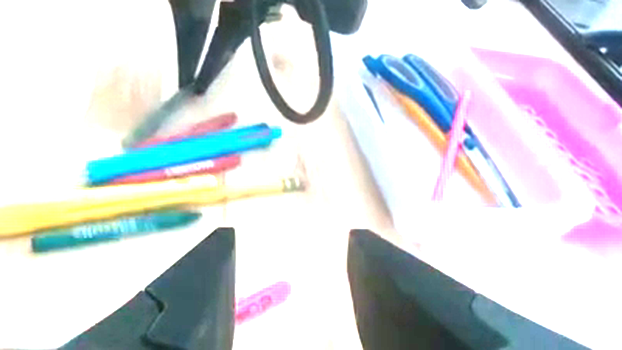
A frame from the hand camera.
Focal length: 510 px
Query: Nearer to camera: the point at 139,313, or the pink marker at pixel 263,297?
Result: The point at 139,313 is closest.
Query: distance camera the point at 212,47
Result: Roughly 34.5cm.
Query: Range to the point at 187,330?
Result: It's roughly 6.2cm from the lens.
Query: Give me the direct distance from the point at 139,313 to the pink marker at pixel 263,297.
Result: Best guess: 18.8cm.
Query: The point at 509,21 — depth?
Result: Roughly 67.6cm from the viewpoint.
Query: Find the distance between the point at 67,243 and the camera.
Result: Somewhere near 23.5cm.
